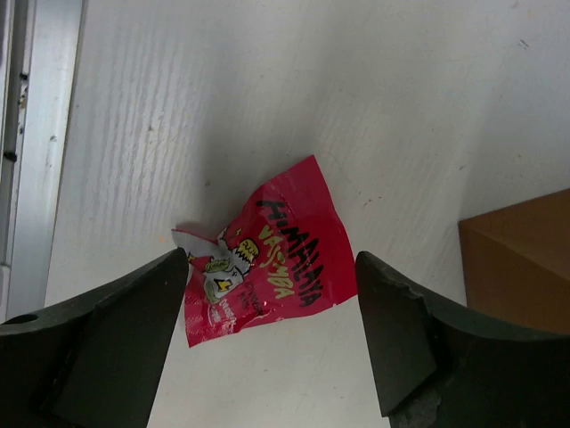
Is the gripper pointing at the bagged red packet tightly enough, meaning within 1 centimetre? no
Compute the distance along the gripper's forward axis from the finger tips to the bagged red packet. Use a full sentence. The remaining forward travel before the fingers are even with the bagged red packet is 1.2 centimetres.
